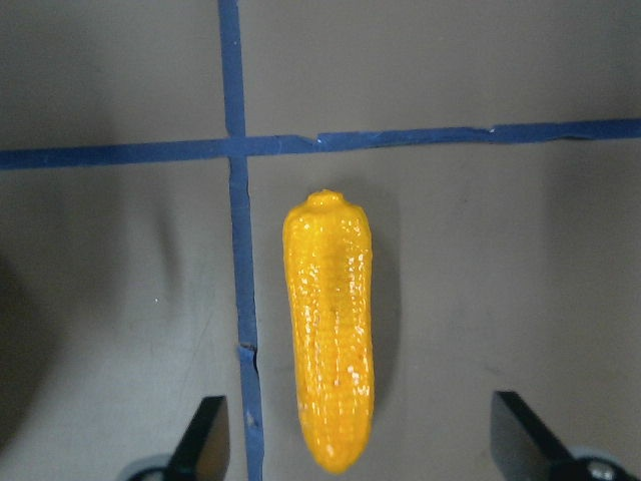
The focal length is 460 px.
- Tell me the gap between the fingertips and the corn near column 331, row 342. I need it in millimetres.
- I'd put it at 50 mm.
